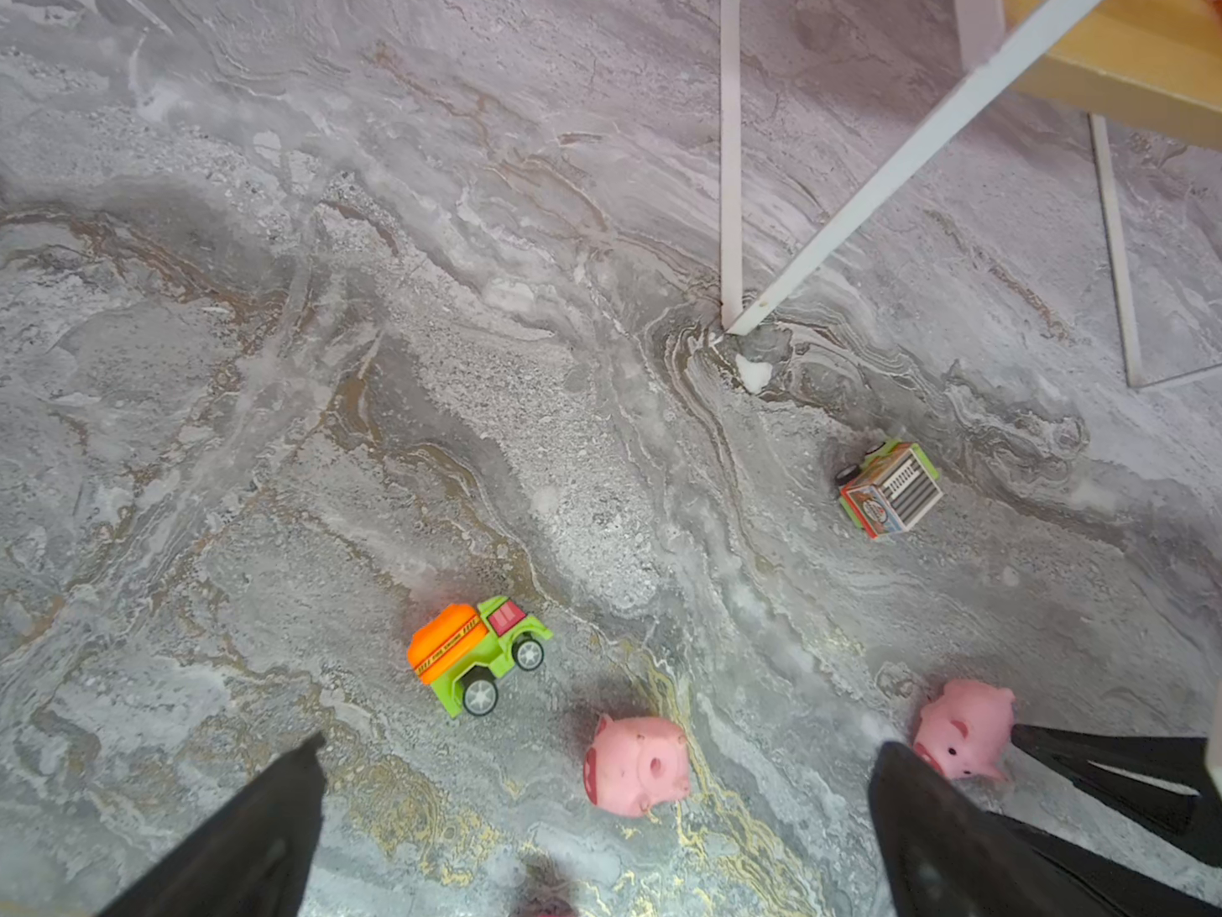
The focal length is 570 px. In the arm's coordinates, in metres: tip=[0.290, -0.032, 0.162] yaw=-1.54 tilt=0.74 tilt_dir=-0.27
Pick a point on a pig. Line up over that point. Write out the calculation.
Pig: at (963, 731)
Spot straight below the gripper: (513, 673)
Gap right in the image ≈ 0.214 m
Gap up in the image ≈ -0.034 m
Image right, in the arm's axes = (cos(yaw), sin(yaw)) = (cos(-1.54), sin(-1.54)) = (0.031, -1.000)
Image up, in the arm's axes = (-sin(yaw), cos(yaw)) = (1.000, 0.031)
Move = gap right × image right + gap up × image up = 0.214 × (0.031, -1.000) + (-0.034) × (1.000, 0.031) = (-0.027, -0.215) m
Target = tip + move = (0.290, -0.032) + (-0.027, -0.215) = (0.263, -0.247) m
Distance to move = √((-0.027)² + (-0.215)²) = 0.217 m
Lined up before moving (within 0.02 m)? 0.217 ≥ 0.02, so no
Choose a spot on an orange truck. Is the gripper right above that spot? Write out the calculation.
Orange truck: at (471, 644)
Spot straight below the gripper: (513, 673)
Gap right in the image ≈ -0.016 m
Gap up in the image ≈ 0.010 m
Image right, in the arm's axes = (cos(yaw), sin(yaw)) = (cos(-1.54), sin(-1.54)) = (0.031, -1.000)
Image up, in the arm's axes = (-sin(yaw), cos(yaw)) = (1.000, 0.031)
Move = gap right × image right + gap up × image up = -0.016 × (0.031, -1.000) + 0.010 × (1.000, 0.031) = (0.010, 0.016) m
Target = tip + move = (0.290, -0.032) + (0.010, 0.016) = (0.300, -0.016) m
Distance to move = √(0.010² + 0.016²) = 0.019 m
Lined up (within 0.02 m)? 0.019 < 0.02, so yes
